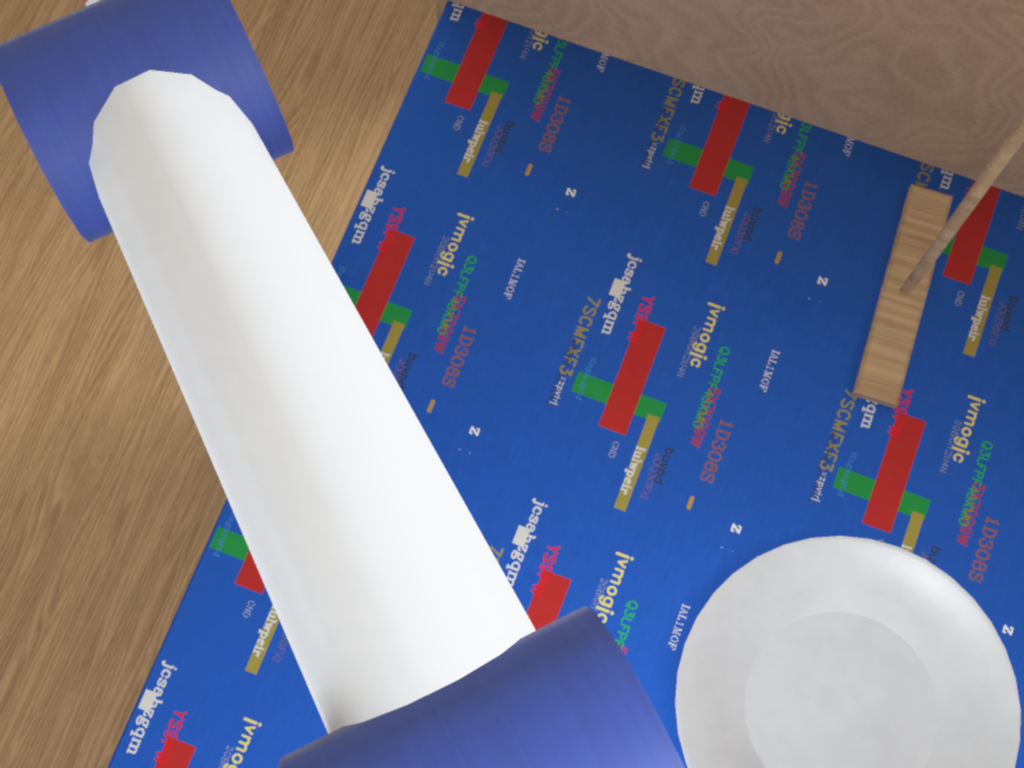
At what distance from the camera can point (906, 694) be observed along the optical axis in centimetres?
98.1

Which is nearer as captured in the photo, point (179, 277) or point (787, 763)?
point (179, 277)

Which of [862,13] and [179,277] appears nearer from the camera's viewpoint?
[179,277]

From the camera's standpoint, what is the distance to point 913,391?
1.040 metres

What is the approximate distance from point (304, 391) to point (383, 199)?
56.7 cm

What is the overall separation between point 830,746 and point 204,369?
0.572 m

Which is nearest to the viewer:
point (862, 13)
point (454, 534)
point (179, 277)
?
point (454, 534)

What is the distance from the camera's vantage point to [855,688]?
98.2 centimetres

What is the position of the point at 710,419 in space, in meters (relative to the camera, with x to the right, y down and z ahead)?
(0.135, 0.024, 1.036)

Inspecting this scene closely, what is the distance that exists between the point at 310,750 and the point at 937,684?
0.631 m

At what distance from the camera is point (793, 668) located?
3.234ft

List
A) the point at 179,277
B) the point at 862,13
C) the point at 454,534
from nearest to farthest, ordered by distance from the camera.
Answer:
the point at 454,534 → the point at 179,277 → the point at 862,13

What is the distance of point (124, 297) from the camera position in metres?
2.026

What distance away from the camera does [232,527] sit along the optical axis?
1.018m

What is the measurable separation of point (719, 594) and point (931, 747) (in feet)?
0.544

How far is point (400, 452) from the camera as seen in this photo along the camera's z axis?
52.0 centimetres

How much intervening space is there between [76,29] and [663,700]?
0.560 metres

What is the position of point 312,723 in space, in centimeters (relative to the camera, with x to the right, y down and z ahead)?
(-12.9, 21.9, 98.2)

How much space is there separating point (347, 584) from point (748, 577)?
546 millimetres

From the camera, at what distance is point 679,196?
108.1 centimetres

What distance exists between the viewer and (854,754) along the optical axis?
0.971 metres

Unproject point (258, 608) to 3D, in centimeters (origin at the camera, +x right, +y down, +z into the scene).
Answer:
(-16.7, 14.8, 100.3)

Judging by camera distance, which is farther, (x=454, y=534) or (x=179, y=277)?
(x=179, y=277)
